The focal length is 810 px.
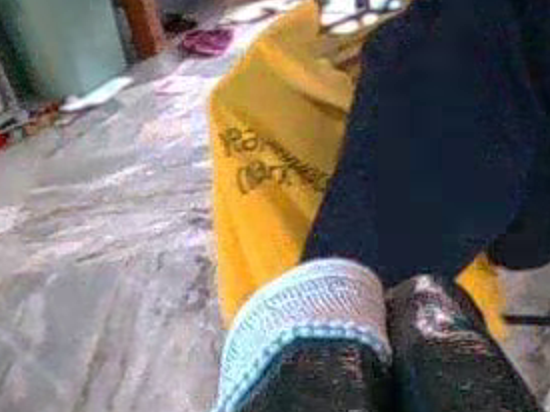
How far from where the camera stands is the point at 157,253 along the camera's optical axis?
1.761m

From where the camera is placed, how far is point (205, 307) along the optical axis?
5.159 ft

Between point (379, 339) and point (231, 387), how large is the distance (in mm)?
15

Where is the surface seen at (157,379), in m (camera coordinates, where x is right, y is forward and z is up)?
(-0.211, 1.434, -0.311)

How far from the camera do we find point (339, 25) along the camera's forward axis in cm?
80.1

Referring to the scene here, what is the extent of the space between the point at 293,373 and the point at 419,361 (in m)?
0.013

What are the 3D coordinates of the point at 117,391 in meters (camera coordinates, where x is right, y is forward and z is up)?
(-0.282, 1.425, -0.331)

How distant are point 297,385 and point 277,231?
71.2cm

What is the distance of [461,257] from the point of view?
809 mm

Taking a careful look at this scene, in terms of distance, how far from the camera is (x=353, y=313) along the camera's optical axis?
7.6cm

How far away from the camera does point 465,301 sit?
8.9 centimetres

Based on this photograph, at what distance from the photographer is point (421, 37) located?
2.405 feet

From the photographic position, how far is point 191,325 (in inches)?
60.44

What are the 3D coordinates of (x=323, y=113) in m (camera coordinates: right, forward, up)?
(0.047, 0.785, 0.089)

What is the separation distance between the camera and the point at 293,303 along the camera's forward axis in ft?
0.248
